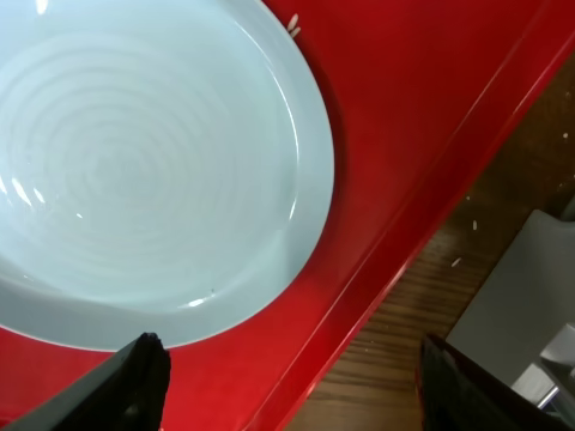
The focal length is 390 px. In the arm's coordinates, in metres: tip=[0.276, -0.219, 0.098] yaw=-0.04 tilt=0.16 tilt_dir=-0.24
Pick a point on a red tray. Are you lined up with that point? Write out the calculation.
Red tray: pixel (434, 67)
Where the gripper would land: (257, 183)
Offset right in the picture: about 0.081 m
Offset up in the picture: about 0.052 m
Picture right, in the arm's axes = (cos(yaw), sin(yaw)) = (cos(-0.04), sin(-0.04)) = (0.999, -0.040)
Picture up, in the arm's axes = (-sin(yaw), cos(yaw)) = (0.040, 0.999)
Move = offset right * picture right + offset up * picture up = 0.081 * (0.999, -0.040) + 0.052 * (0.040, 0.999) = (0.083, 0.049) m
Goal = tip + move = (0.276, -0.219) + (0.083, 0.049) = (0.359, -0.170) m
Length of the move = sqrt(0.083^2 + 0.049^2) = 0.096 m
Lined up (within 0.02 m)? 0.096 >= 0.02, so no
